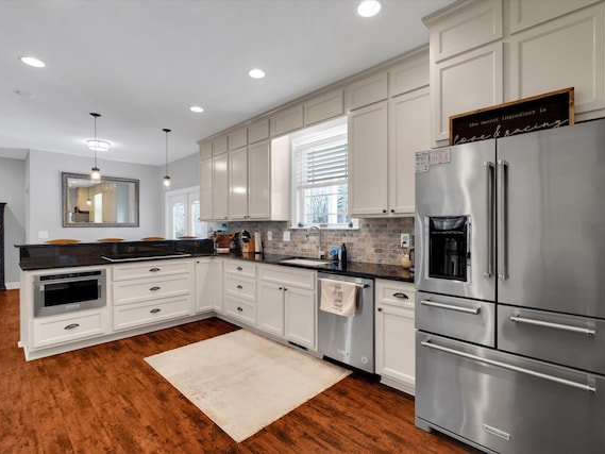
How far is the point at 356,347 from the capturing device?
2.63 metres

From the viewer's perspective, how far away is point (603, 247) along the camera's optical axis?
141 cm

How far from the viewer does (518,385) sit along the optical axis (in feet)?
5.31

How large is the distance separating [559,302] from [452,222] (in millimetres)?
633

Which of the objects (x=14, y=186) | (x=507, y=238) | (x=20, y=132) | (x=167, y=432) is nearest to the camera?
(x=507, y=238)

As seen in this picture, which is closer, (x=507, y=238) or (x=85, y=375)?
(x=507, y=238)

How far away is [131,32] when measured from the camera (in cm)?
235

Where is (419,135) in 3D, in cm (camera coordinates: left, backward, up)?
(-95, -253, 74)

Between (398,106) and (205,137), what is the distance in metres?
3.45

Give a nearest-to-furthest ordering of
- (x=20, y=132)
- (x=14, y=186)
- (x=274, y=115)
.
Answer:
1. (x=274, y=115)
2. (x=20, y=132)
3. (x=14, y=186)

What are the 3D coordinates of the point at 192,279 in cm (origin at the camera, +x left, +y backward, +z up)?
(147, -417, -70)

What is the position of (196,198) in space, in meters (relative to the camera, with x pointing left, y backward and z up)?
(2.19, -6.43, 0.59)

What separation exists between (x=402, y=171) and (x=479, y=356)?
4.90 feet

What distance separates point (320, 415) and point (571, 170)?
2046mm

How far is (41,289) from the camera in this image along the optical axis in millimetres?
3027

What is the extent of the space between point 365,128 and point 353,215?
2.67ft

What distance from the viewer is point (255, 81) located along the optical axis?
10.3 feet

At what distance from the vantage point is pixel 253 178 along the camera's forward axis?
416 centimetres

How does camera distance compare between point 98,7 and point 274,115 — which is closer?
point 98,7

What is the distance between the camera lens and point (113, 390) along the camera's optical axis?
2.46m

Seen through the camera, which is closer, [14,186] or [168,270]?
[168,270]

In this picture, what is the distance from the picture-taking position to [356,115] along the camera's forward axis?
296 centimetres

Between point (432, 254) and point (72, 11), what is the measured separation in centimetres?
287
